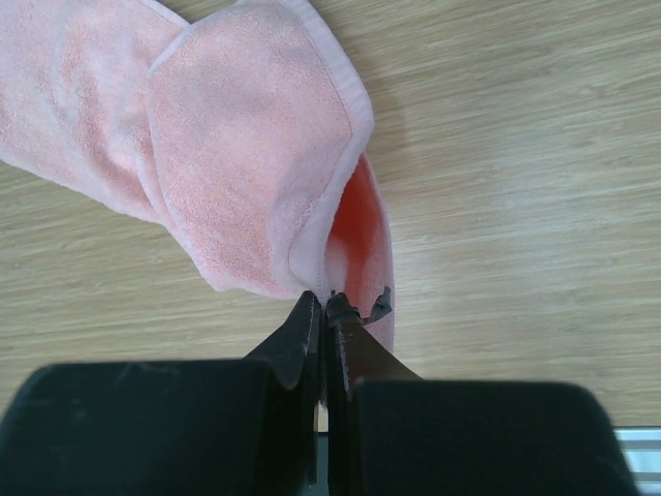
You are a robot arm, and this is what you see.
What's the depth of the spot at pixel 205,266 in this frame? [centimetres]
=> 33.8 cm
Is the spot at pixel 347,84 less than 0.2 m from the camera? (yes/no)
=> no
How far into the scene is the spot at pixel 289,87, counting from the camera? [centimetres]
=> 29.2 cm
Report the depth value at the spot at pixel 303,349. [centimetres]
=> 8.8 cm
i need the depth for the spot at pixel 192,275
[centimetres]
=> 37.1 cm
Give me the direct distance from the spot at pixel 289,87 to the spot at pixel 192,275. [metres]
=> 0.189 m
